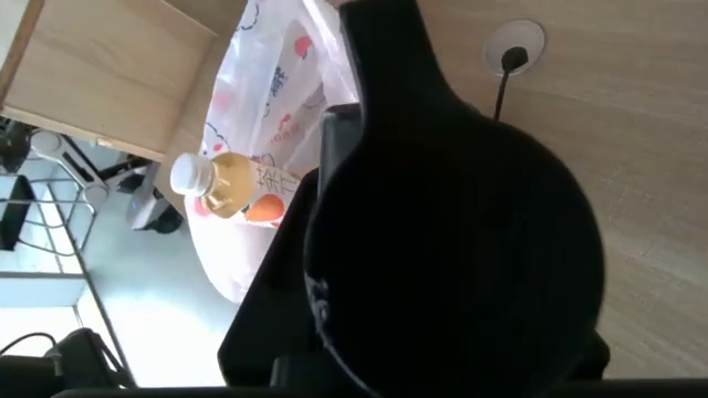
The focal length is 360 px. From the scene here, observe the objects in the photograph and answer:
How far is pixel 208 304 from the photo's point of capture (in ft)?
5.46

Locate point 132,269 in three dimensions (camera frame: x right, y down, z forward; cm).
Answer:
(-132.3, 42.3, 215.6)

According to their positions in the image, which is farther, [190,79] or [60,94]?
[190,79]

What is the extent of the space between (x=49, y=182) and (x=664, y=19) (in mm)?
3530

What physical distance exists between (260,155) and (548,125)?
0.31 metres

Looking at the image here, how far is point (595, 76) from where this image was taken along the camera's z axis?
0.31 metres

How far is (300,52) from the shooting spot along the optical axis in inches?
15.46

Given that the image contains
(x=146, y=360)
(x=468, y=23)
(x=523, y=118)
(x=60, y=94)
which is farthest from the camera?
(x=146, y=360)

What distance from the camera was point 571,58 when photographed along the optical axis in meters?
0.33

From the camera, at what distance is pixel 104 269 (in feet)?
7.78

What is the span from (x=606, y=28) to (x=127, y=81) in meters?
0.72

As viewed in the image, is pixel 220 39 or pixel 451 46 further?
pixel 220 39

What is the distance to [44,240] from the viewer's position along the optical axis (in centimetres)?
257.6

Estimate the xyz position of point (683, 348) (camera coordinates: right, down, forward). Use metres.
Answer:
(0.222, 0.101, 0.242)

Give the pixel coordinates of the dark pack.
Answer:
(454, 243)

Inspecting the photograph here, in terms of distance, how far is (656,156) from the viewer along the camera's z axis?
0.27 m

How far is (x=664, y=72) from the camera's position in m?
0.28

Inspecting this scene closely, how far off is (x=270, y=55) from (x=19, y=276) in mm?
2728
